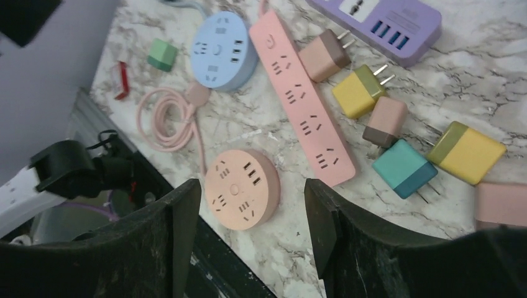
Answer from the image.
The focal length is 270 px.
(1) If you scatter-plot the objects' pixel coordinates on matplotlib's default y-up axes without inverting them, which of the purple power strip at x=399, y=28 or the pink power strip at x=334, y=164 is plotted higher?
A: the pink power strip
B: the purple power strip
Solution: A
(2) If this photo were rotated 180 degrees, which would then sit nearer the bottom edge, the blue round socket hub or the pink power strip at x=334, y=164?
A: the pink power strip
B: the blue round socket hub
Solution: B
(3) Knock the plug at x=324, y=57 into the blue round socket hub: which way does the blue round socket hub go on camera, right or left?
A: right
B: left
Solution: B
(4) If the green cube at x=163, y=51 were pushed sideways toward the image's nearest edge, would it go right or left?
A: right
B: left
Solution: B
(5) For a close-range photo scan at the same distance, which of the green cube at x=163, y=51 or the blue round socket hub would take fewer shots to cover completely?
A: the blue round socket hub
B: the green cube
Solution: B
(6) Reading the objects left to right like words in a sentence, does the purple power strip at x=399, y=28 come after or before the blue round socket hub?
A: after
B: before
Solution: A
